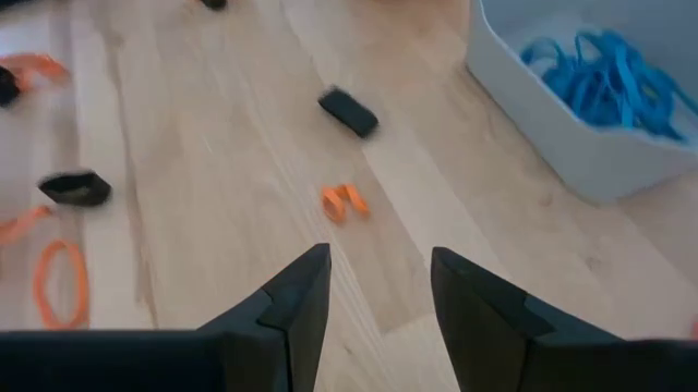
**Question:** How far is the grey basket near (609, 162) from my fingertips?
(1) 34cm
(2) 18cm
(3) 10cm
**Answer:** 2

